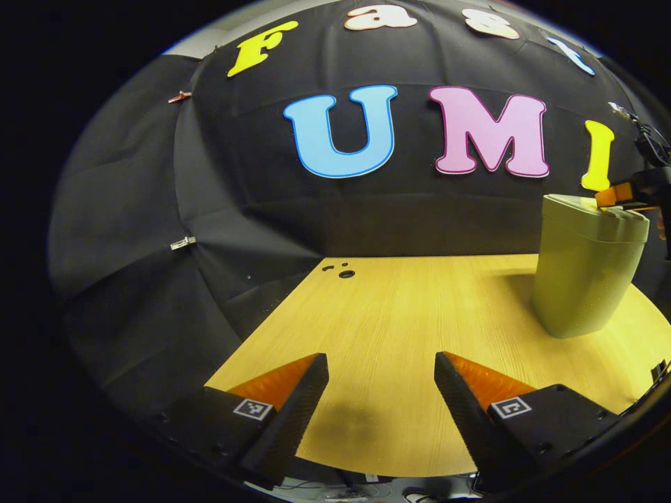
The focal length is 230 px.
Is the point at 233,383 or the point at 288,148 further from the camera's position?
the point at 288,148

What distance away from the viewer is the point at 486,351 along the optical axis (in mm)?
309

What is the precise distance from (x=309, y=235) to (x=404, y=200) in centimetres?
35.3

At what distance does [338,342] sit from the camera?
1.403 feet

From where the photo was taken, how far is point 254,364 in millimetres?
390

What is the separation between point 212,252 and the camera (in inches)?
28.43

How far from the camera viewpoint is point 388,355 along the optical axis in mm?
370

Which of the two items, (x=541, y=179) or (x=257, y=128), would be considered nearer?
(x=541, y=179)

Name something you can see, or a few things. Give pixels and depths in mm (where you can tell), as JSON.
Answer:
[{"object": "wooden table", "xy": [402, 314], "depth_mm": 474}, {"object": "pale green bin", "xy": [587, 276]}]

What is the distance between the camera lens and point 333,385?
322mm

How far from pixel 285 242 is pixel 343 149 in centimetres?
42.9

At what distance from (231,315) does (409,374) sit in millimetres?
689

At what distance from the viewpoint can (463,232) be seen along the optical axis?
61.0cm

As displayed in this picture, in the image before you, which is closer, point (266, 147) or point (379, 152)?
point (379, 152)

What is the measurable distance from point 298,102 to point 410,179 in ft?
1.474

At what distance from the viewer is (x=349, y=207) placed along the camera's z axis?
0.682m

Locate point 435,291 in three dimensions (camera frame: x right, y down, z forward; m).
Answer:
(0.258, 0.120, 0.530)

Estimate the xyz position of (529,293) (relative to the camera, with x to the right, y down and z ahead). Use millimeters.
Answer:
(498, 126, 409)
